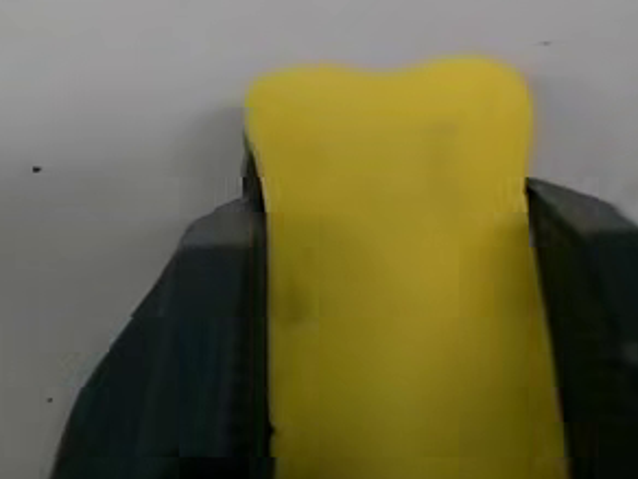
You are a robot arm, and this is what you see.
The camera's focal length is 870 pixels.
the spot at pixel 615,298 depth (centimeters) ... 7.3
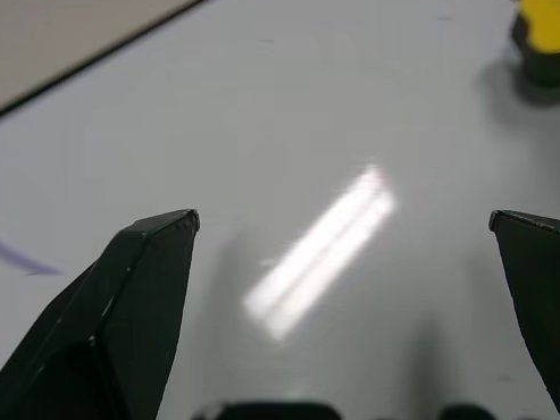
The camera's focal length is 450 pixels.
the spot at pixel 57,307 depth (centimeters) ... 6.7
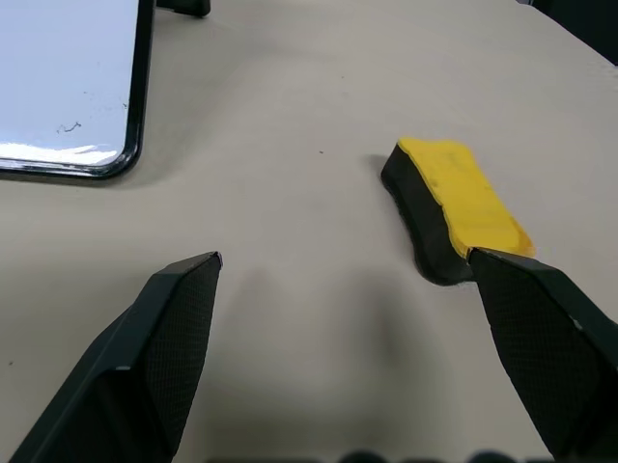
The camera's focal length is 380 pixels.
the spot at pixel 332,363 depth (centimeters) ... 11.2
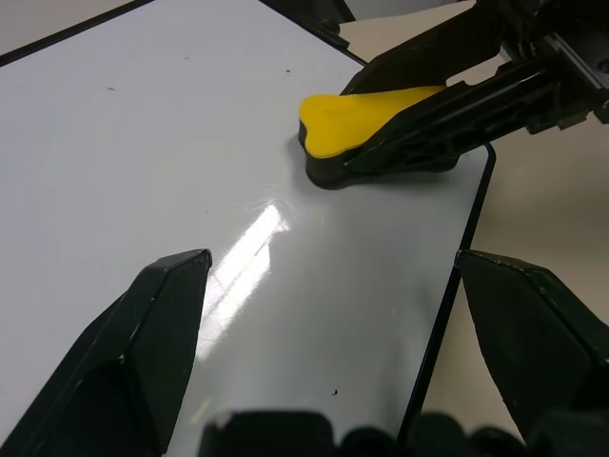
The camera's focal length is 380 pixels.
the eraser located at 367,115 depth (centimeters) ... 16.6
